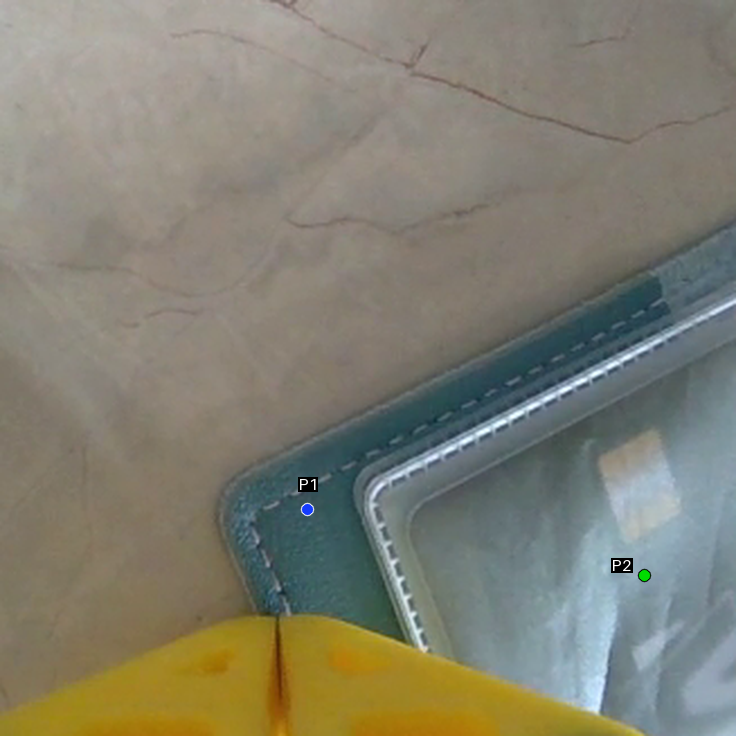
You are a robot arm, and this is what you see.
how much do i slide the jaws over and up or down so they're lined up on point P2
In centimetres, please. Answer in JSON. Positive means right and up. {"right_cm": 4.3, "up_cm": 0.1}
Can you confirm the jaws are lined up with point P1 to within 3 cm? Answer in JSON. {"result": true}
